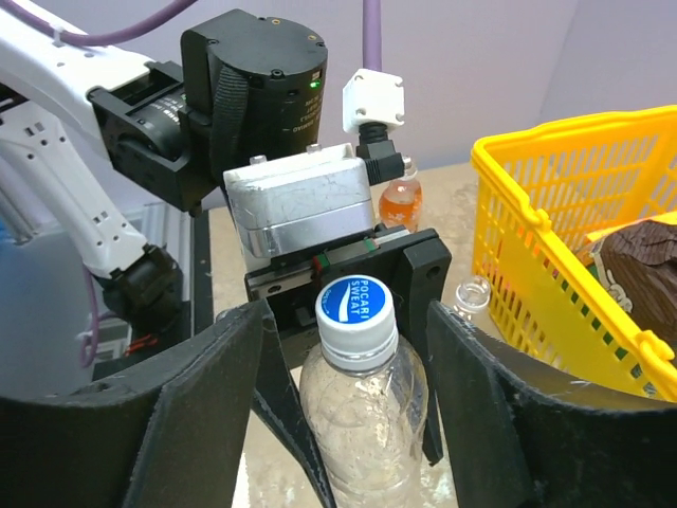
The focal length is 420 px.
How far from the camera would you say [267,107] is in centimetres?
18.8

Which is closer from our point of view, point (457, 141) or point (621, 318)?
point (621, 318)

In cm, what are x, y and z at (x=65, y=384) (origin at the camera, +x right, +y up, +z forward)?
(-37.6, -16.5, 54.8)

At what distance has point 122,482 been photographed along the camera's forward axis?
0.063m

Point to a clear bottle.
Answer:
(365, 414)

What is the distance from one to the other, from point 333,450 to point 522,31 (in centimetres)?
81.4

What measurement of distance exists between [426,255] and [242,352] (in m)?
0.096

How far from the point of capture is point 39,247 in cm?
73.2

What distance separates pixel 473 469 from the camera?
0.096 m

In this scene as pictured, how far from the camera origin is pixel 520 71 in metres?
0.796

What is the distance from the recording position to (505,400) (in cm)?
7.6

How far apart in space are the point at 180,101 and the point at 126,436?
0.249 m

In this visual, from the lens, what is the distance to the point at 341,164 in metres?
0.129

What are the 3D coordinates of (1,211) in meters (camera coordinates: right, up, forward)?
(-0.587, 0.084, 0.699)

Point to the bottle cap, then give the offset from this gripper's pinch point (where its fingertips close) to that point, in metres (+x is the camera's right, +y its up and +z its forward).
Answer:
[357, 305], offset (0.005, 0.002, 0.003)

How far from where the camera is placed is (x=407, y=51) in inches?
28.10

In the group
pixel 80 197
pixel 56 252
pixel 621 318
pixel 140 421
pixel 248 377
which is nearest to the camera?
pixel 140 421

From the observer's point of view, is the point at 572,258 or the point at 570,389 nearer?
the point at 570,389

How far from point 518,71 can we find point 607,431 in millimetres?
892
